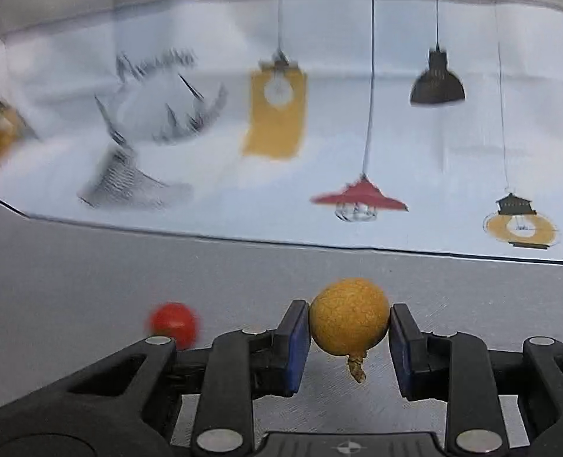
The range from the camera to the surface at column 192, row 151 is 45.7 centimeters.
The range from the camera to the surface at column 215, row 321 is 27.3 centimeters.
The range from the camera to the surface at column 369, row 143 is 42.6 centimeters.
